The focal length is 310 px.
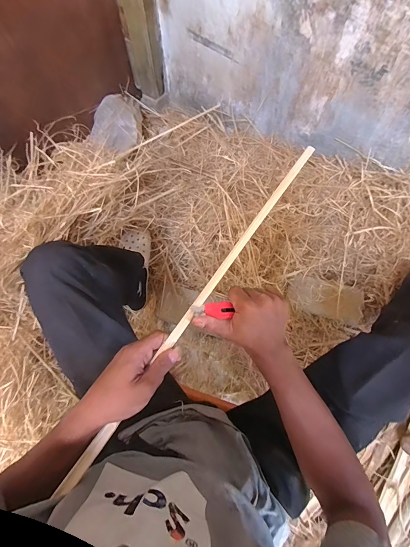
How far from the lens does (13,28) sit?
29.03 inches

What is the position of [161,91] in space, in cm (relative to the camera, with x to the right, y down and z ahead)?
(-16.1, -66.8, 113.5)

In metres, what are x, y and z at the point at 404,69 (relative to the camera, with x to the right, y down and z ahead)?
(0.424, -0.434, 0.658)

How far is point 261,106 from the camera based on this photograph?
0.951 metres

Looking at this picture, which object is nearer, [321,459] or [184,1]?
[321,459]

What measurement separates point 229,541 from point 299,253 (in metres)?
0.715

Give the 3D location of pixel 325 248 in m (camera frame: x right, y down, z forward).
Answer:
(0.352, -0.072, 0.906)

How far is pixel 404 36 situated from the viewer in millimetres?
617

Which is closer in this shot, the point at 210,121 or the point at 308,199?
the point at 308,199

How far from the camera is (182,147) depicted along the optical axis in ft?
3.651

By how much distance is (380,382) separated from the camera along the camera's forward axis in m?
0.468

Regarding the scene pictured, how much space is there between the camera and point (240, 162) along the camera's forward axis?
102.5cm

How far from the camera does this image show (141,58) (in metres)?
1.017

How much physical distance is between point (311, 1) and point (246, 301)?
69.9 centimetres

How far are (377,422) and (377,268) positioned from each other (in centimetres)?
49.2

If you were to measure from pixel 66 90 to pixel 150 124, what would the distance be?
1.034ft

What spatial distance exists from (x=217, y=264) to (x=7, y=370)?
1.893ft

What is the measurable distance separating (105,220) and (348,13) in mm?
700

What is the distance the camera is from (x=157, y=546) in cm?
28.3

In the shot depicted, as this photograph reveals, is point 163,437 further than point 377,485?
No

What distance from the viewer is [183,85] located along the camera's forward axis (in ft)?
3.599

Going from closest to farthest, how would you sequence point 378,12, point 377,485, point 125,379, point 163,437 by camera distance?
point 125,379 → point 163,437 → point 378,12 → point 377,485

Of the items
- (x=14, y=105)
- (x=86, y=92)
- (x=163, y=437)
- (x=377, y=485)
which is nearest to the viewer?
(x=163, y=437)
